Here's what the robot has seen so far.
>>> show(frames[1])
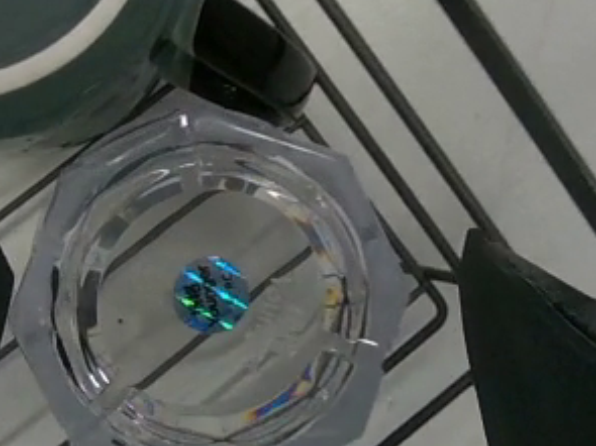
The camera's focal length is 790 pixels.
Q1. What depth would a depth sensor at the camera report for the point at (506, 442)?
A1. 0.134 m

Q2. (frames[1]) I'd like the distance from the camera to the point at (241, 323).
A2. 0.137 m

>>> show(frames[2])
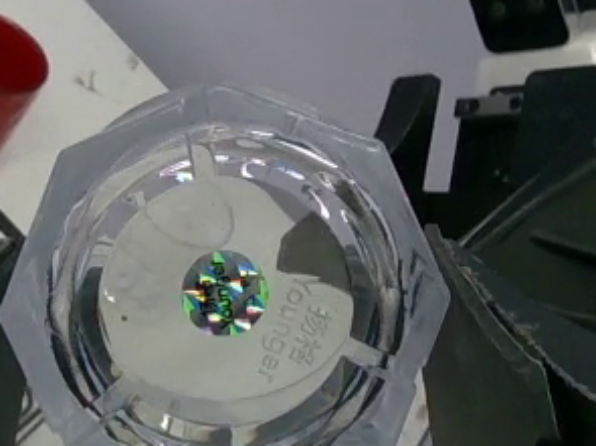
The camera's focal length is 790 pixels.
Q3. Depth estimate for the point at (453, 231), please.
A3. 0.316 m

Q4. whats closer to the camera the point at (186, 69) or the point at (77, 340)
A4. The point at (77, 340)

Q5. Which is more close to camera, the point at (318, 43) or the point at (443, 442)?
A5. The point at (443, 442)

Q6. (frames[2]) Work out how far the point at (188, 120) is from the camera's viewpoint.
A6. 0.119 m

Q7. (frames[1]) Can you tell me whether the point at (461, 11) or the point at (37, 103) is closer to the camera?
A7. The point at (37, 103)

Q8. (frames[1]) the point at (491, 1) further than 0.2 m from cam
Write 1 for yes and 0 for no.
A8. 1

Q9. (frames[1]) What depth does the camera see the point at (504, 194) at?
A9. 0.260 m

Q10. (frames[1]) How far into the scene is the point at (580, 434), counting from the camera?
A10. 0.102 m

